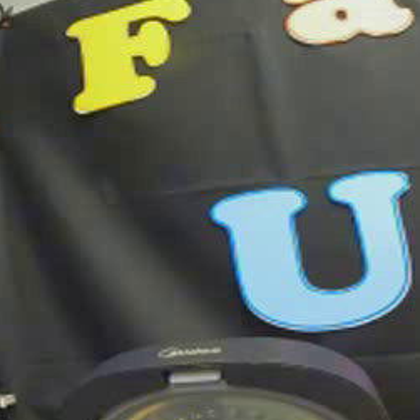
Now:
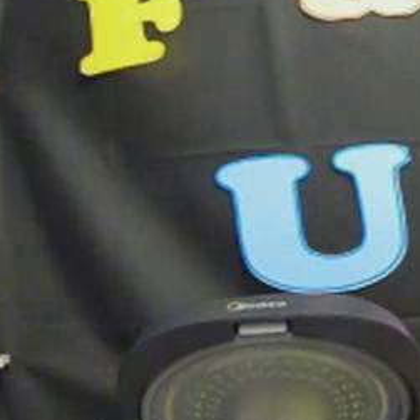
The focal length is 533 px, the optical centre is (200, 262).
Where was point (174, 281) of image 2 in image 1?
[173, 322]
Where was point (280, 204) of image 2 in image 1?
[278, 240]
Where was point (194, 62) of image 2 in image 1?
[185, 96]
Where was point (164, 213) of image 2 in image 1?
[161, 252]
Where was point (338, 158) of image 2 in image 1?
[335, 188]
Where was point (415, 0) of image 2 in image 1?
[405, 17]
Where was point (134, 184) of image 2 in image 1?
[131, 222]
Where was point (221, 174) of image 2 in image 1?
[216, 211]
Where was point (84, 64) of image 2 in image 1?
[77, 102]
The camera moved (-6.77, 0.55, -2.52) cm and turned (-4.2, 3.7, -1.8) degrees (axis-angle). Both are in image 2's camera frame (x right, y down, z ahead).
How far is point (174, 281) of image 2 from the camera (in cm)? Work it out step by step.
Match in image 1: (173, 322)
Lens distortion: too large to triangulate
Depth ≈ 99.1 cm
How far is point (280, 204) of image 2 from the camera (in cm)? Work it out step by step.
Match in image 1: (278, 240)
Lens distortion: too large to triangulate
Depth ≈ 93.8 cm
